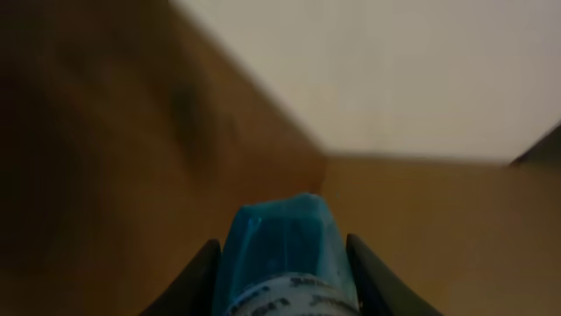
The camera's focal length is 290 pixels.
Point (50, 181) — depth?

I'd say 7.1 inches.

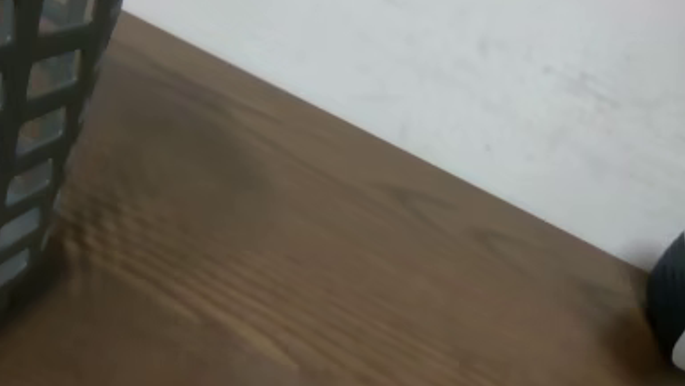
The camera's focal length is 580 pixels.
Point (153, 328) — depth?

I'd say 12.1 inches.

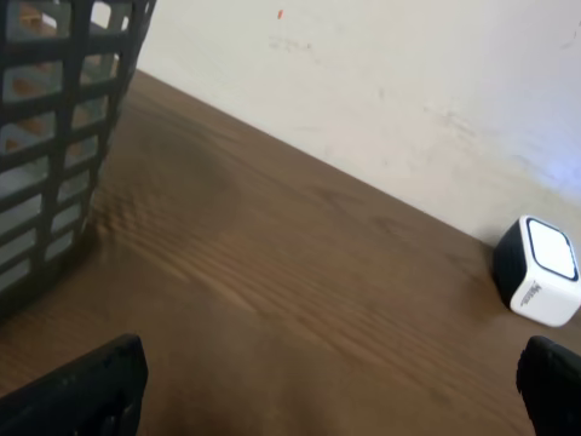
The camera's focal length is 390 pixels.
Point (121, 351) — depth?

I'd say 3.8 inches.

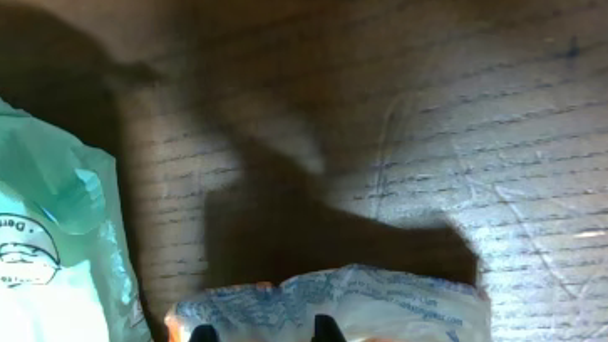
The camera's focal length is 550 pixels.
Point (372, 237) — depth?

I'd say 4.4 inches.

